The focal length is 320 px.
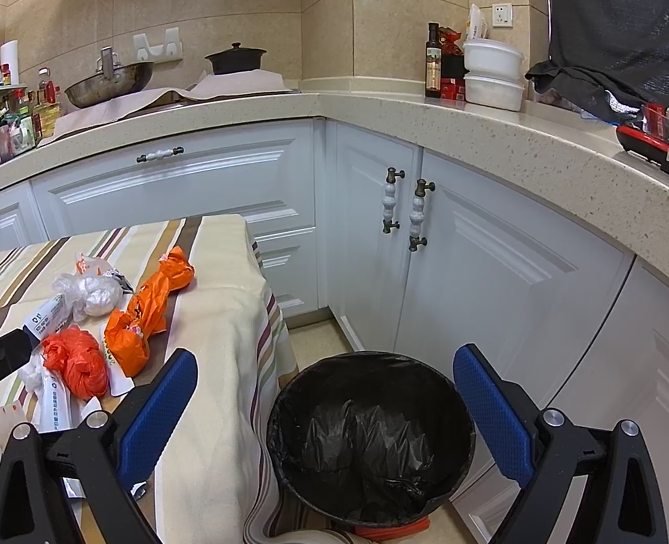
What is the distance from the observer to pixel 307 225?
905mm

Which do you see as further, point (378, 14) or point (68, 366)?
point (378, 14)

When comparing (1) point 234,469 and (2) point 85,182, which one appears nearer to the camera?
(1) point 234,469

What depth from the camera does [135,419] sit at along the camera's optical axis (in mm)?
67

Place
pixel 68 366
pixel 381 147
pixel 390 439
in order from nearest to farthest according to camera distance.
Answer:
pixel 68 366 → pixel 390 439 → pixel 381 147

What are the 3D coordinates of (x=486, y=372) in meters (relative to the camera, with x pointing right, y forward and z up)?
(0.049, 0.091, -0.032)

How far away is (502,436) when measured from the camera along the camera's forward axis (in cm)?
7.2

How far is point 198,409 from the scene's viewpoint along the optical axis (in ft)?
0.669

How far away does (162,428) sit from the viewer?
0.257 feet

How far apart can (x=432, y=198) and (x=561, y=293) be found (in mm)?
243

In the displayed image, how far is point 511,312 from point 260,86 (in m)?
0.807

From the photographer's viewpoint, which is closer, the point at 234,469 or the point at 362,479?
the point at 234,469

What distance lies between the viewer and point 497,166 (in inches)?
11.36

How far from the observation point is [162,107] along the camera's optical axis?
62.0cm

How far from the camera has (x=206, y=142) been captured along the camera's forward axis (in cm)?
66.8

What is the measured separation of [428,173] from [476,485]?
555mm

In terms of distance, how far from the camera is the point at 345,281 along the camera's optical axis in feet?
2.892

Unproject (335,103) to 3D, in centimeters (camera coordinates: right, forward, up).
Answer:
(0.4, 62.4, 36.5)

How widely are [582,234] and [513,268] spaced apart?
10.7 centimetres

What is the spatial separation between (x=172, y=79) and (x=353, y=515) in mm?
1378

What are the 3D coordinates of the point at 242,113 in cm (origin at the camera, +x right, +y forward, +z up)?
(-21.3, 65.2, 36.8)

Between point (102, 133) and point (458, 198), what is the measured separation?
743mm

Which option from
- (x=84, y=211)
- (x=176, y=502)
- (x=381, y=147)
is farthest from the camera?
(x=84, y=211)
